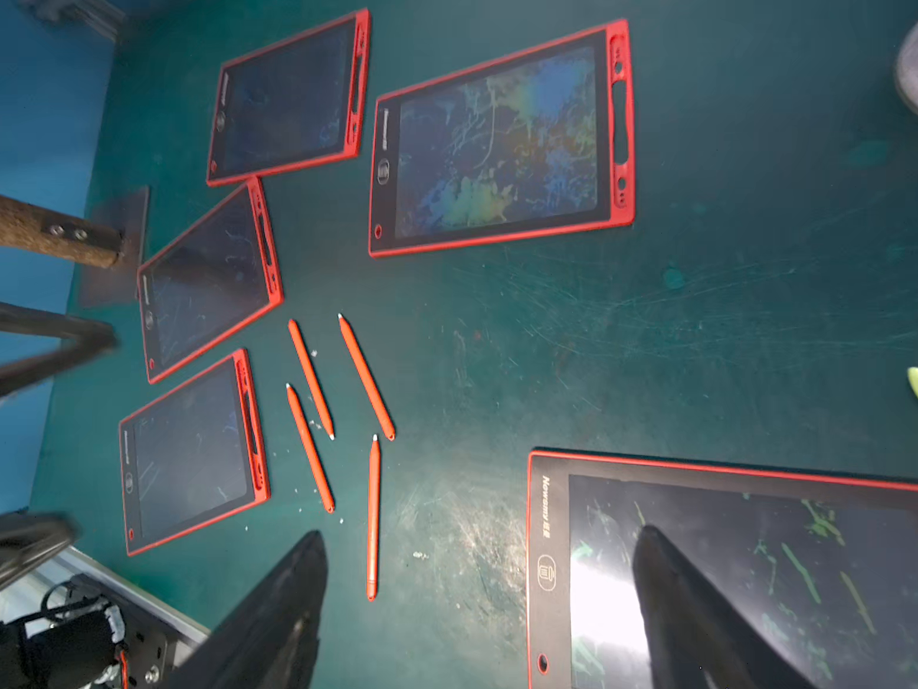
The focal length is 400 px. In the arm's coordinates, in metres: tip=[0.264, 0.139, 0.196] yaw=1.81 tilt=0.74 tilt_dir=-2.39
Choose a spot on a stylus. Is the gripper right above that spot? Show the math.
Stylus: pixel (291, 394)
Where the gripper would land: (589, 460)
Offset right in the picture ≈ -0.272 m
Offset up in the picture ≈ 0.042 m
Picture right, in the arm's axes = (cos(yaw), sin(yaw)) = (cos(1.81), sin(1.81)) = (-0.237, 0.972)
Picture up, in the arm's axes = (-sin(yaw), cos(yaw)) = (-0.972, -0.237)
Move = offset right × picture right + offset up × picture up = -0.272 × (-0.237, 0.972) + 0.042 × (-0.972, -0.237) = (0.024, -0.274) m
Goal = tip + move = (0.264, 0.139) + (0.024, -0.274) = (0.288, -0.135) m
Length of the move = √(0.024² + (-0.274)²) = 0.275 m
Lined up (within 0.02 m)? 0.275 ≥ 0.02, so no
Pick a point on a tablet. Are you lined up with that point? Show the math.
Tablet: pixel (193, 461)
Where the gripper would land: (589, 460)
Offset right in the picture ≈ -0.410 m
Offset up in the picture ≈ -0.023 m
Picture right, in the arm's axes = (cos(yaw), sin(yaw)) = (cos(1.81), sin(1.81)) = (-0.237, 0.972)
Picture up, in the arm's axes = (-sin(yaw), cos(yaw)) = (-0.972, -0.237)
Move = offset right × picture right + offset up × picture up = -0.410 × (-0.237, 0.972) + (-0.023) × (-0.972, -0.237) = (0.120, -0.393) m
Goal = tip + move = (0.264, 0.139) + (0.120, -0.393) = (0.384, -0.254) m
Length of the move = √(0.120² + (-0.393)²) = 0.411 m
Lined up (within 0.02 m)? 0.411 ≥ 0.02, so no
